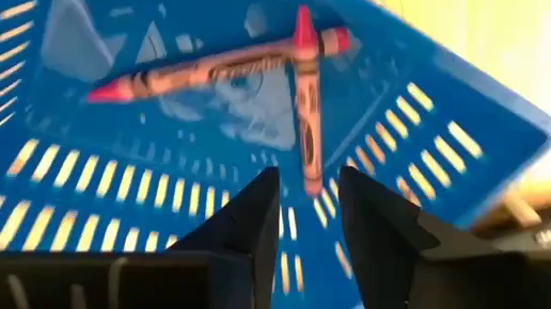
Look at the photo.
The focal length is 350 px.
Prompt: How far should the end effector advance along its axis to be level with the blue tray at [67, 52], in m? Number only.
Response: 0.016

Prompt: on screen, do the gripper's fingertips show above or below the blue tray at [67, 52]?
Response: below

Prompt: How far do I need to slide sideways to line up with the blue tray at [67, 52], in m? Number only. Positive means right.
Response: -0.080

